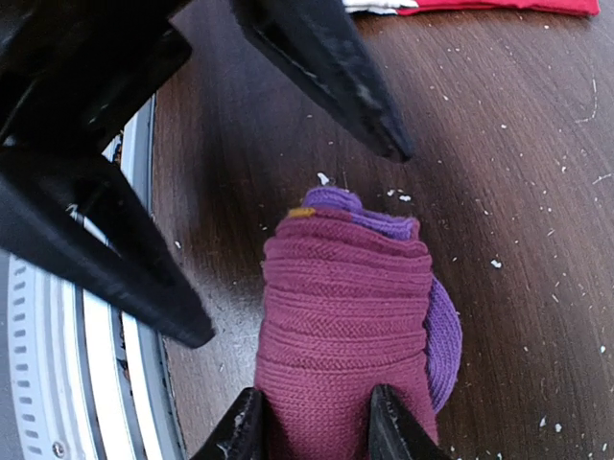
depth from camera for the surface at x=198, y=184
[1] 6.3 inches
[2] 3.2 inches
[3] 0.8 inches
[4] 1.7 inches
1
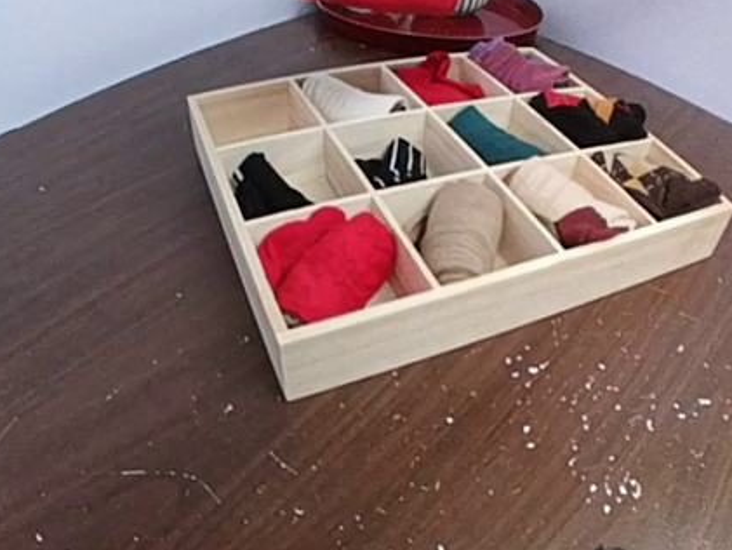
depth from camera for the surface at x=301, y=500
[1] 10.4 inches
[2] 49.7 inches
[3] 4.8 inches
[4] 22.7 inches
1
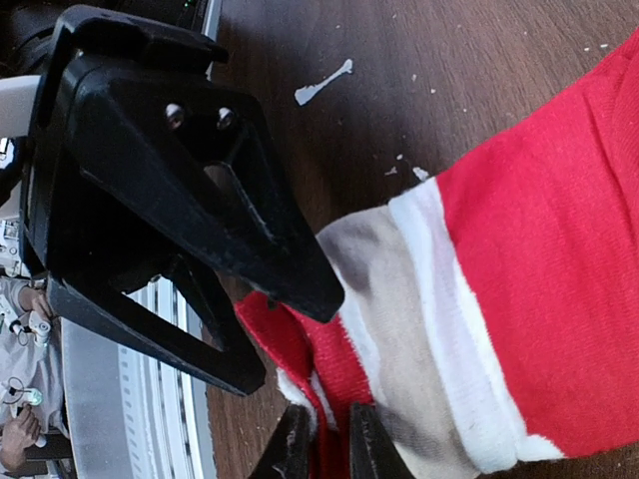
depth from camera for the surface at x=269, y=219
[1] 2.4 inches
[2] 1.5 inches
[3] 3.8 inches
3
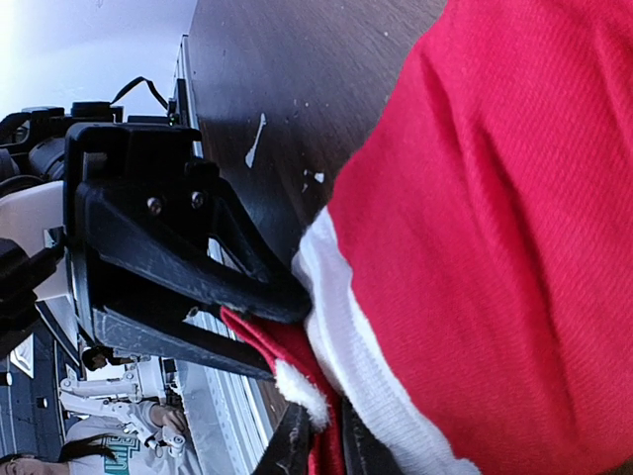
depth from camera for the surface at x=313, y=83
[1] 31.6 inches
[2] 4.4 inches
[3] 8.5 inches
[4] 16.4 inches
2
